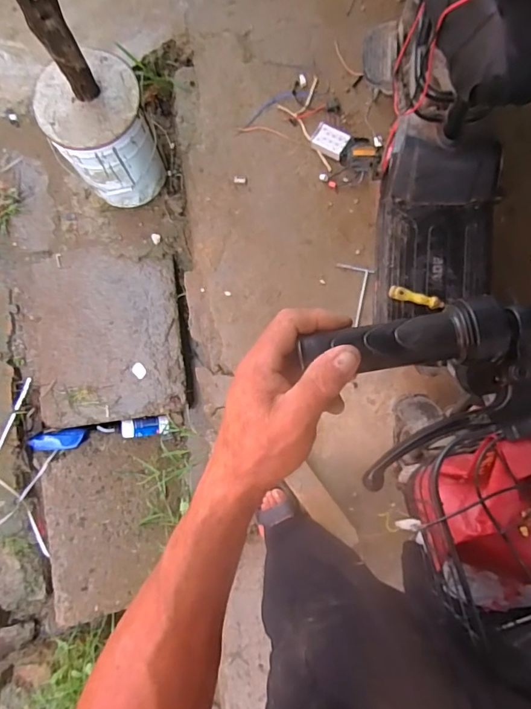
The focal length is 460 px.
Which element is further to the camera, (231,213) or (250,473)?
(231,213)

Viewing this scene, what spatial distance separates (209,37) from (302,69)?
0.326m

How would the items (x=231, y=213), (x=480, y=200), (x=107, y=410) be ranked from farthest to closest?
(x=107, y=410) > (x=231, y=213) > (x=480, y=200)

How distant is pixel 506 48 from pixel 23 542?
72.80 inches

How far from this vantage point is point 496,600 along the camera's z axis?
687 mm

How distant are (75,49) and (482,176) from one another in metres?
0.986

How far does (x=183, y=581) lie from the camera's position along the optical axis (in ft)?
1.023

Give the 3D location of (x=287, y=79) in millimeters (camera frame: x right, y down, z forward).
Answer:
(68, -844, 1415)

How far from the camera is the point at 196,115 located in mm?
1460

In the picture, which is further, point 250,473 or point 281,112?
point 281,112

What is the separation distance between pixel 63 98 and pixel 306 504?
129.9 cm

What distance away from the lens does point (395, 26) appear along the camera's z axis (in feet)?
3.774

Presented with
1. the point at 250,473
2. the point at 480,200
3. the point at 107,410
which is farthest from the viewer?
the point at 107,410

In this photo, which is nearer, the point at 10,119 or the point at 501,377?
the point at 501,377

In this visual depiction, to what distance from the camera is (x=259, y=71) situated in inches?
56.42

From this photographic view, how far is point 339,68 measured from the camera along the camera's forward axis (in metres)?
1.403

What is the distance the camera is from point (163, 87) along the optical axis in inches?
62.10

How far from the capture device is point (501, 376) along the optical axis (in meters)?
0.326

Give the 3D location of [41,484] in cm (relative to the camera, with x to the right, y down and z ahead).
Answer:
(-76.5, 44.3, 157.7)

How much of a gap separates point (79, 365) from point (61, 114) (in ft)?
2.549

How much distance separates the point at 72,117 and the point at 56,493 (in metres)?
1.173

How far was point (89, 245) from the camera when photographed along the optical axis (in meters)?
1.622

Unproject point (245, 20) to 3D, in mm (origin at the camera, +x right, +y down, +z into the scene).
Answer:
(-63, -1042, 1441)
